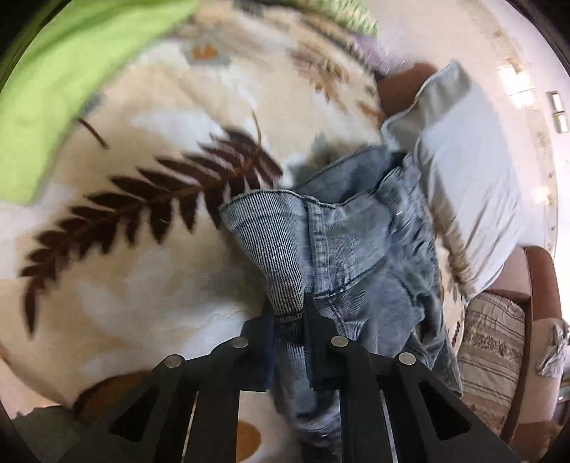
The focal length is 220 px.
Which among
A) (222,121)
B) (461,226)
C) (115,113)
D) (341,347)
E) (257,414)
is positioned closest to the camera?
(341,347)

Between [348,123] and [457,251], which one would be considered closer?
[348,123]

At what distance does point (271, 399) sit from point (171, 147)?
0.226 meters

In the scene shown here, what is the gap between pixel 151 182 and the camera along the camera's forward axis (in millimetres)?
136

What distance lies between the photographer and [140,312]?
11.9 centimetres

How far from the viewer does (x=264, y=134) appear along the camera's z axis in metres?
0.214

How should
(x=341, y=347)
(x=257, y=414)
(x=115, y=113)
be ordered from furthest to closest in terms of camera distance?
(x=257, y=414) > (x=115, y=113) > (x=341, y=347)

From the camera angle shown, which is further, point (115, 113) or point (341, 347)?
point (115, 113)

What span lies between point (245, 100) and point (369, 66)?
50.8 centimetres

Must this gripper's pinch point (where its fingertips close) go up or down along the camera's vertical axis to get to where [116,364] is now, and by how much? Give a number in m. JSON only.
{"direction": "down", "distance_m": 0.046}

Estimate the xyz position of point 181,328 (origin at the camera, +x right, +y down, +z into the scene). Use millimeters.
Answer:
(-71, 57, 133)

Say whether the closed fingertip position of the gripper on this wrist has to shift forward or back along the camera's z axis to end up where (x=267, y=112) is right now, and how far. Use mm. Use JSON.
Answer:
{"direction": "forward", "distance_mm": 94}

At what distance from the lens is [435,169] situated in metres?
0.418

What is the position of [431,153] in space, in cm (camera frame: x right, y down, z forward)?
(32.6, -20.5, 40.0)

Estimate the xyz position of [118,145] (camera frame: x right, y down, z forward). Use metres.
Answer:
(-0.125, -0.074, 0.120)

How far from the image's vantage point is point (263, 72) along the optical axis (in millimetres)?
236

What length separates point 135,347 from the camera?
0.112 metres

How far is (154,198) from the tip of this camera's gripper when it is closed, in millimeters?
114

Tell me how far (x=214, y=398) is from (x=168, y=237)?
0.379 ft

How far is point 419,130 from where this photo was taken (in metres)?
0.378

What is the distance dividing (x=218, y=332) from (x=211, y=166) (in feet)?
0.424

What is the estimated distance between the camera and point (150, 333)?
4.72 inches

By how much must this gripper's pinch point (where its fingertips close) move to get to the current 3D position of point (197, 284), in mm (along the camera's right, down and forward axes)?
(-62, -7, 17)

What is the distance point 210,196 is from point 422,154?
45.8 centimetres

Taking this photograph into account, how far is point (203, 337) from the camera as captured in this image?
140mm

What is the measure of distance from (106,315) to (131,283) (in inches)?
1.15

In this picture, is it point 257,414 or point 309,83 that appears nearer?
point 257,414
